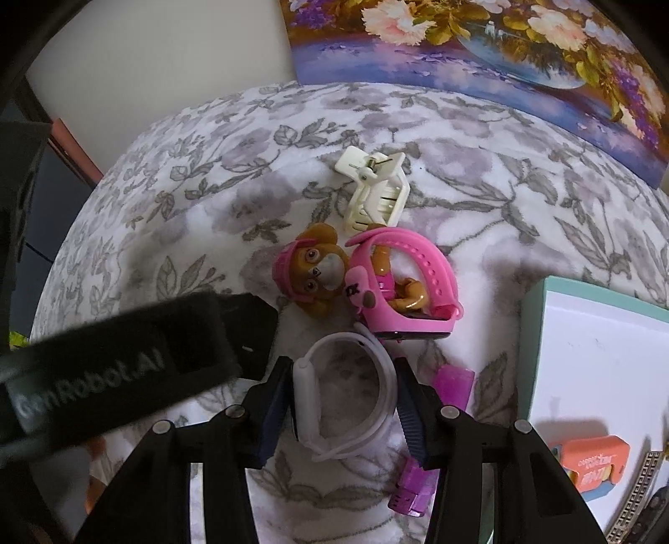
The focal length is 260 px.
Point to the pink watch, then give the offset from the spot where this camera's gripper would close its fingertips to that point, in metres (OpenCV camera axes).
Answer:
(404, 285), offset (0.033, -0.042, 0.003)

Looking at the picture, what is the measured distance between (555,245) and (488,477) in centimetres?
15.8

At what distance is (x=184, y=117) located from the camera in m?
0.357

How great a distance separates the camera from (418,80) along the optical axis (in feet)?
0.764

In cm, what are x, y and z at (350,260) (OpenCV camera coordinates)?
(0.5, -1.5, 10.9)

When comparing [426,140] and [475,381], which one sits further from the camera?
[426,140]

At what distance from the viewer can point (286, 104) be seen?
0.266 m

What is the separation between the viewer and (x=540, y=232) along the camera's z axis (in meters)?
0.140

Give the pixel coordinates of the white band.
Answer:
(347, 393)

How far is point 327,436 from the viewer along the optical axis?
0.398 ft

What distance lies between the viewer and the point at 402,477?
0.101 metres

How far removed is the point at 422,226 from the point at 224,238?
14.7 centimetres

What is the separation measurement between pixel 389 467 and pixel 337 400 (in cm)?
4.7

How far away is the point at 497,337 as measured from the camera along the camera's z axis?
0.123 m

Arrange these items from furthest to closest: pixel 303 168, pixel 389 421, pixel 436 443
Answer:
pixel 303 168
pixel 389 421
pixel 436 443

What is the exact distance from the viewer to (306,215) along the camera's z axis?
7.03 inches

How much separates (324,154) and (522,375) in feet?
0.665

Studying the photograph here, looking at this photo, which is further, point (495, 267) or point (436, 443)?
point (495, 267)

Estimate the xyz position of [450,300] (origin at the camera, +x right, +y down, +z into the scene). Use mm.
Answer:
(56, 3, 121)
